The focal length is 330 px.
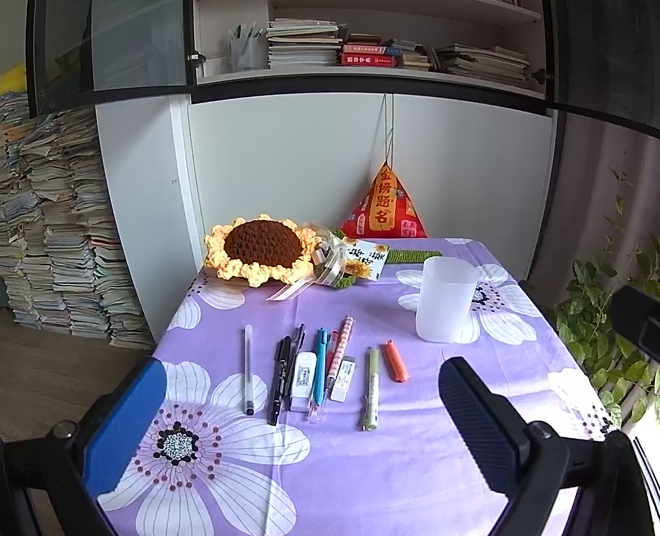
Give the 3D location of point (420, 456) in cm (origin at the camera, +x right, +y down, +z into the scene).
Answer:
(9.1, 18.1, 27.1)

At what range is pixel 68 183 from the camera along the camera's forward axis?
78.5cm

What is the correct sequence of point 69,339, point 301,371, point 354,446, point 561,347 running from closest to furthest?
point 354,446
point 301,371
point 561,347
point 69,339

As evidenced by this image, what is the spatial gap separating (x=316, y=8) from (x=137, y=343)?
54.35 inches

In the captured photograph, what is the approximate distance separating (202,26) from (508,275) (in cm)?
96.3

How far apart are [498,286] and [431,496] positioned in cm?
40.0

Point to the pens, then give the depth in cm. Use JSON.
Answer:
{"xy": [321, 372], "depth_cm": 35.5}

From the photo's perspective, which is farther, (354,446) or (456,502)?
(354,446)

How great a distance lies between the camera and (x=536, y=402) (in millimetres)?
311

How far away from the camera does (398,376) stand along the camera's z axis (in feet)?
1.176

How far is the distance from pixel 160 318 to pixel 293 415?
81.4cm

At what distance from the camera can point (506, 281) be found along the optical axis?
546mm

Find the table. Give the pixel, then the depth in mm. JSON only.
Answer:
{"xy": [359, 505], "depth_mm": 229}

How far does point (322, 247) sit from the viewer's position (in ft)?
1.796

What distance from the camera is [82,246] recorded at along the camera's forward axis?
90.0 cm

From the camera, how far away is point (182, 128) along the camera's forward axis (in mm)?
713

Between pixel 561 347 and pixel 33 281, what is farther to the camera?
pixel 33 281

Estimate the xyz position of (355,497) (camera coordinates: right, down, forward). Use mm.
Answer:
(26, 201, 236)

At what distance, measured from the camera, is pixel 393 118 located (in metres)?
0.753
